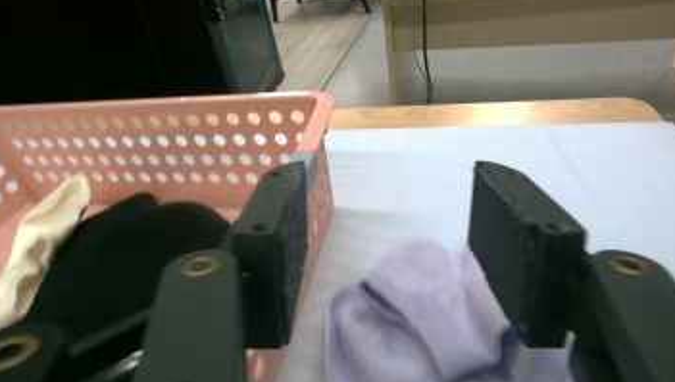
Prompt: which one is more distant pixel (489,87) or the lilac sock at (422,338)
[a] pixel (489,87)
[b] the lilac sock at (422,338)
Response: a

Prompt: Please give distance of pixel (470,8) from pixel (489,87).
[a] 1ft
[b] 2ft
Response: b

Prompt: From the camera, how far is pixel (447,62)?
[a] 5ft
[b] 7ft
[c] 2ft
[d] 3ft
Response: b

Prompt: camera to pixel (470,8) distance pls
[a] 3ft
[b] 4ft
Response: b

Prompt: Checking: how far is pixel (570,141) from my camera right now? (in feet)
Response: 1ft

